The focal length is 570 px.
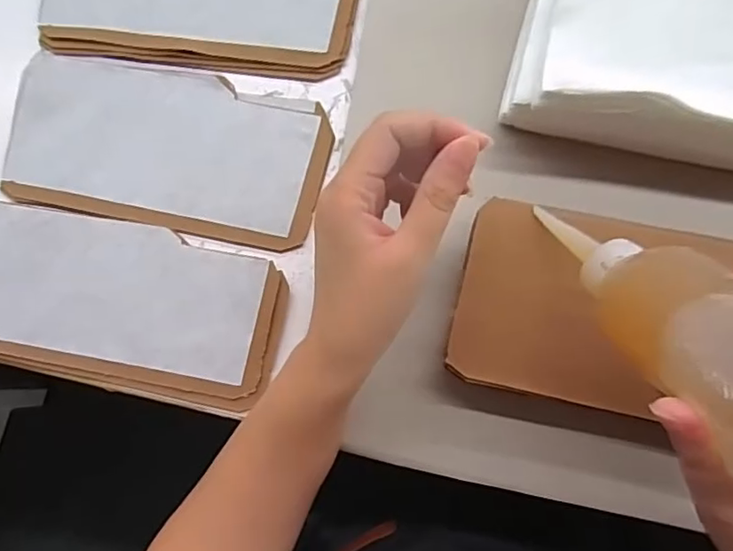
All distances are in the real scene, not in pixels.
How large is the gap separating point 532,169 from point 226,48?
0.726 ft

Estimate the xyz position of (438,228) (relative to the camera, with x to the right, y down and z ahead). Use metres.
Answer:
(0.032, -0.020, 0.270)

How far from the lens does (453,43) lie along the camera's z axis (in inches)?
15.72

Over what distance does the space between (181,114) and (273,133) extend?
6.7 cm

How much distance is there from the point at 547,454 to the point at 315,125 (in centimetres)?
25.3

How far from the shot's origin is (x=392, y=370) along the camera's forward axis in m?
0.351

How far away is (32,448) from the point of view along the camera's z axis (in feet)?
3.356

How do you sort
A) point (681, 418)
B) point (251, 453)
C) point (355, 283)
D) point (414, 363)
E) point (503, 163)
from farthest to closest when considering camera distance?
point (503, 163) > point (414, 363) > point (251, 453) > point (355, 283) > point (681, 418)

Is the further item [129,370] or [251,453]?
[129,370]

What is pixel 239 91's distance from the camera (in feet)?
1.305

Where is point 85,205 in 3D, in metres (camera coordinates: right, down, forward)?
(-0.196, -0.047, 0.385)

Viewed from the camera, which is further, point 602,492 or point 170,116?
point 170,116

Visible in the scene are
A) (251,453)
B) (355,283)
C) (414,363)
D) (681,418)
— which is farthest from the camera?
(414,363)

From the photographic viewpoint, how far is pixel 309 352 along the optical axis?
0.931ft

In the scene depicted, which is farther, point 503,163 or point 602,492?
point 503,163

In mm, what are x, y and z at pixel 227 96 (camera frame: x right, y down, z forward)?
(-97, -121, 398)

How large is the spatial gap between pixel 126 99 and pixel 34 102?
0.073m

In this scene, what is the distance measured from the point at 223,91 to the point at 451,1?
0.163 metres

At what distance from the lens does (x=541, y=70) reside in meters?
0.337

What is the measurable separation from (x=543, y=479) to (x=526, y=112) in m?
0.213

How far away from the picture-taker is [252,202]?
388 millimetres

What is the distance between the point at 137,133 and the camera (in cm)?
39.5

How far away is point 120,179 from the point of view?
1.274 ft
